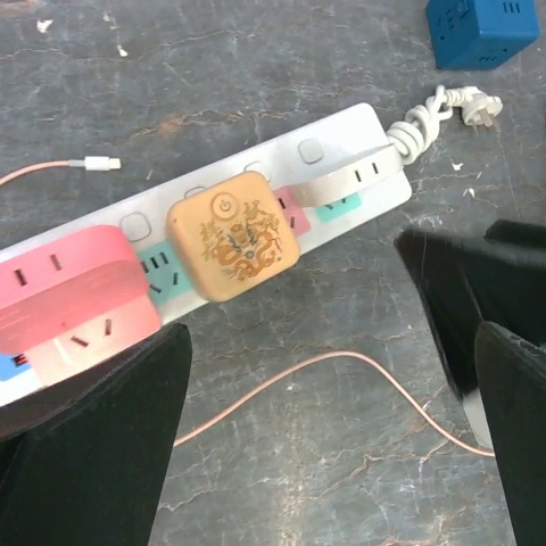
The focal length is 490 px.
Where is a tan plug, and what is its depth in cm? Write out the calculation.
Location: (231, 234)
Edges: (182, 261), (284, 210)
Span in the image = sqrt((284 - 182)**2 + (261 - 210)**2) = 114 px
Actual span ~ 6.0 cm
Distance = focal length * actual span / span in the image = 490 * 6.0 / 114 = 25.8 cm
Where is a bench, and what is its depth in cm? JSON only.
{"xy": [19, 69], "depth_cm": 30.7}
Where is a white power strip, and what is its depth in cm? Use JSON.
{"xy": [348, 126], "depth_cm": 35.0}
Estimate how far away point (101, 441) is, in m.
0.092
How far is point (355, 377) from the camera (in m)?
0.370
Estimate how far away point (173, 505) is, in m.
0.318
